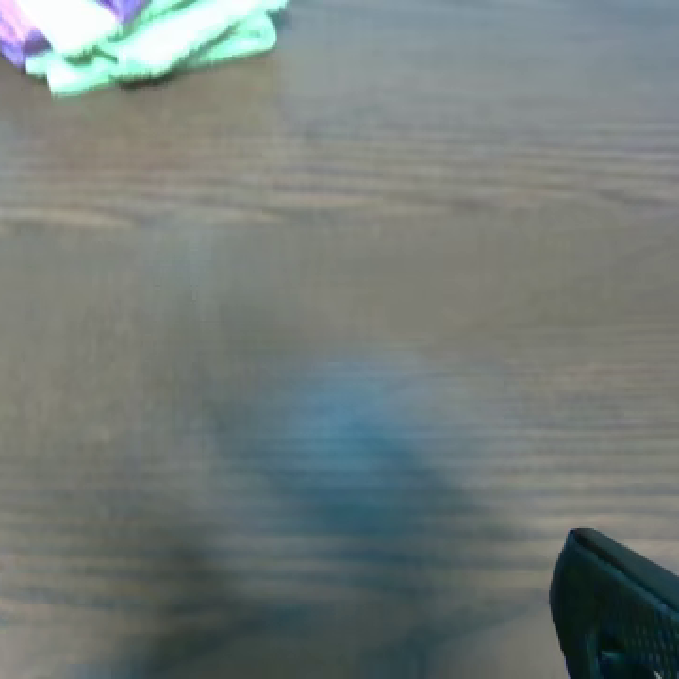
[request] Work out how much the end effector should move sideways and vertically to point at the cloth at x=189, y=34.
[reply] Just 1.9 in left and 3.0 in up.
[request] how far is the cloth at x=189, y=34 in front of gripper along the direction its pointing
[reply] Close to 13.4 in.
